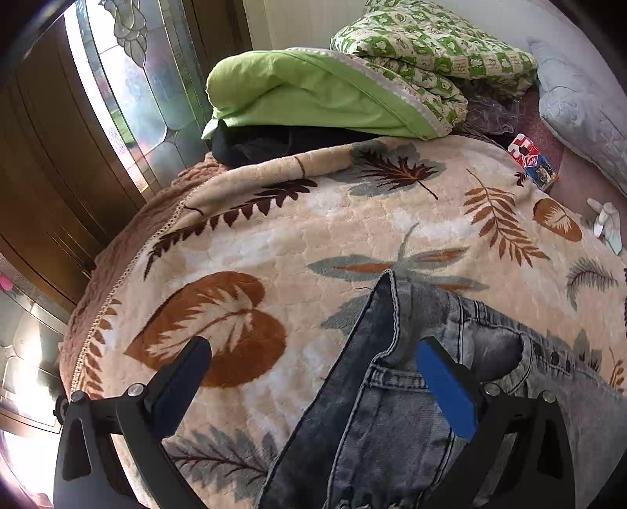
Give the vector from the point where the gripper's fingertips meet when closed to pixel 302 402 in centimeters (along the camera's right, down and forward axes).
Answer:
(-0.7, 6.1, 2.4)

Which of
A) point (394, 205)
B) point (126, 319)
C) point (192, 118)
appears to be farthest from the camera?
point (192, 118)

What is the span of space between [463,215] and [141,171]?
771mm

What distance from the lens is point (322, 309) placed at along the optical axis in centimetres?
20.0

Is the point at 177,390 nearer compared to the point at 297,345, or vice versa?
the point at 177,390

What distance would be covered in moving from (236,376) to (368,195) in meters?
0.242

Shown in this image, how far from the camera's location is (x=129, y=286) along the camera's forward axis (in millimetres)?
224

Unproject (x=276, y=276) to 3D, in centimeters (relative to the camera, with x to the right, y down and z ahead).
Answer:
(-3.3, 0.6, 22.0)

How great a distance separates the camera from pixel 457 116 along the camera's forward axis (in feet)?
0.964

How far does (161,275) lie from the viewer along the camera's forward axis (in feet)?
0.727

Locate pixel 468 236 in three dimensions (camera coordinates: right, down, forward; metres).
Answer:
(0.176, -0.038, 0.228)

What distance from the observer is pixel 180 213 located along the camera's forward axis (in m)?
0.269

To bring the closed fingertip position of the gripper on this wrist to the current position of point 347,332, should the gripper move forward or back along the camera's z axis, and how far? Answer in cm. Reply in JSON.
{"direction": "forward", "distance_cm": 5.6}

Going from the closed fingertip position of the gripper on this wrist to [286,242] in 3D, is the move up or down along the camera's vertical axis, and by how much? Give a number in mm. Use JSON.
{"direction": "up", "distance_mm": 62}

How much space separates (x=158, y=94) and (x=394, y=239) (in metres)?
0.744

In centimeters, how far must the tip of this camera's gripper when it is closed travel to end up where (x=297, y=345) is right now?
5.9

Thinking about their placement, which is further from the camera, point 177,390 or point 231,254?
point 231,254

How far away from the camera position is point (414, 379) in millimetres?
129

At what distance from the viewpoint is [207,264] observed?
0.750 feet

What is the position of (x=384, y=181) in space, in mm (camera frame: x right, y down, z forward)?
(94, -115, 290)

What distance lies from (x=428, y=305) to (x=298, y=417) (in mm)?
126

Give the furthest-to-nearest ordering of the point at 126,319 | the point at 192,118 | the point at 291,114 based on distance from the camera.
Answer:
1. the point at 192,118
2. the point at 291,114
3. the point at 126,319

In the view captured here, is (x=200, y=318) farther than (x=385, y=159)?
No

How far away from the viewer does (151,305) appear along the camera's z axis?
0.206m

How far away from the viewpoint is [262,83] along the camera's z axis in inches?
10.27

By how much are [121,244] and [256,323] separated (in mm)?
256

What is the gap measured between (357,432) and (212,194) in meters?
0.288
